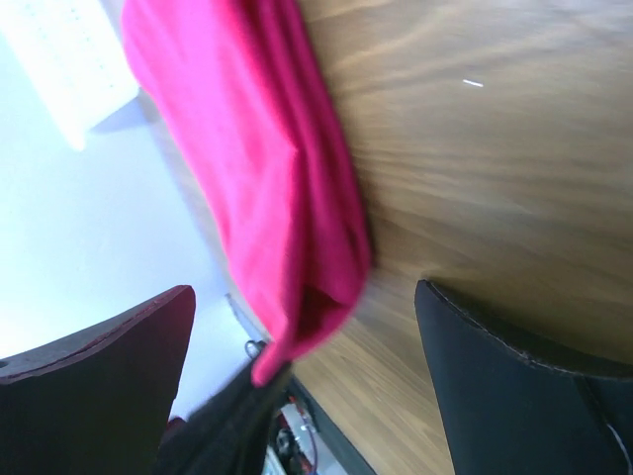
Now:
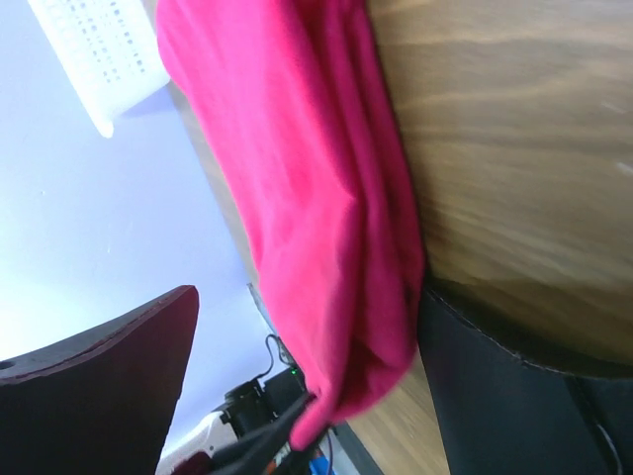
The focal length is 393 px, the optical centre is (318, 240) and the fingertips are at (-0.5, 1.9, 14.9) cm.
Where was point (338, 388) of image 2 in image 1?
[294, 325]
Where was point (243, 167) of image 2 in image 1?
[208, 154]
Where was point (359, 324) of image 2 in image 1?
[310, 266]
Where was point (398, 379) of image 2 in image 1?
[346, 314]
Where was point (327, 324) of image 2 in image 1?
[284, 266]
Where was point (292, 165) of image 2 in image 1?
[246, 136]
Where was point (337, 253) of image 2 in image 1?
[286, 200]
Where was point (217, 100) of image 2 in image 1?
[181, 94]
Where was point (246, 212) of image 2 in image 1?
[214, 198]
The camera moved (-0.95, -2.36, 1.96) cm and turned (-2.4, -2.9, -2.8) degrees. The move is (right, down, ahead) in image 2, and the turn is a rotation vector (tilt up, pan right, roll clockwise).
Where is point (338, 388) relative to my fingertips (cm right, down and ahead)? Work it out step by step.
In image 1: (294, 325)
Lens distortion: small
With the camera's turn undone = (294, 325) rotated by (2.4, 2.9, 2.8) degrees = (310, 307)
Parallax in y = 307 − 388 = -81 px
Pixels from centre = 307 − 240 = 67 px
Depth = (focal length × move down − pixels from centre × move ahead) ÷ parallax = (393 × (-2.36) − 67 × 1.96) ÷ (-81) = (-927.48 − 131.32) ÷ (-81) = -1058.8 ÷ (-81) = 13.1 cm
Right of the camera = (x − centre x) × depth ÷ focal length = (338 − 318) × 13.1 ÷ 393 = 0.7 cm
Down from the camera = (y − centre y) × depth ÷ focal length = (388 − 240) × 13.1 ÷ 393 = 4.9 cm
From the fingertips = (right, down, depth) − fingertips = (0.7, 4.9, 13.1) − (-0.5, 1.9, 14.9) = (1.2, 3.0, -1.8) cm
Would the fingertips close on that exact spot? maybe
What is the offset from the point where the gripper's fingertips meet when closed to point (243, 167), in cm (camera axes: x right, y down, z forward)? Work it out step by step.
In image 1: (208, 154)
Lens distortion: small
With the camera's turn undone = (208, 154) rotated by (2.4, 2.9, 2.8) degrees = (233, 133)
Parallax in y = 133 − 167 = -34 px
Pixels from centre = 133 − 240 = -107 px
Depth = (focal length × move down − pixels from centre × move ahead) ÷ parallax = (393 × (-2.36) − (-107) × 1.96) ÷ (-34) = (-927.48 − (-209.72)) ÷ (-34) = -717.76 ÷ (-34) = 21.1 cm
Right of the camera = (x − centre x) × depth ÷ focal length = (243 − 318) × 21.1 ÷ 393 = -4.0 cm
Down from the camera = (y − centre y) × depth ÷ focal length = (167 − 240) × 21.1 ÷ 393 = -3.9 cm
From the fingertips = (right, down, depth) − fingertips = (-4.0, -3.9, 21.1) − (-0.5, 1.9, 14.9) = (-3.5, -5.8, 6.2) cm
Would the fingertips close on that exact spot? no
